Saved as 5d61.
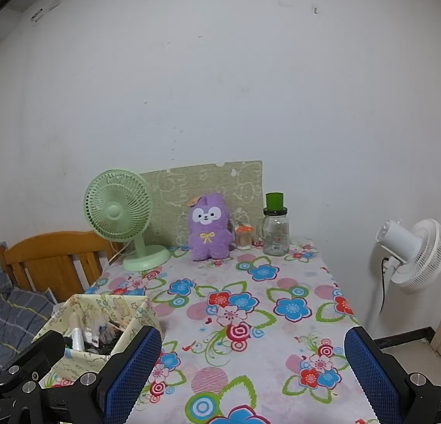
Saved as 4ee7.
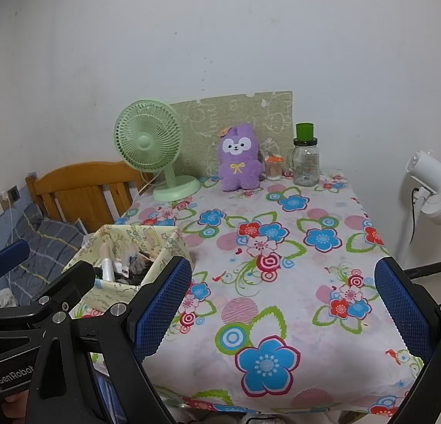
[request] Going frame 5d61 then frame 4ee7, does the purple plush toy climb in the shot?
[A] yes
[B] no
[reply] A
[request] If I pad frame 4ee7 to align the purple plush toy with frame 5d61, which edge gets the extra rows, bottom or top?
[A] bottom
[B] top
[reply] B
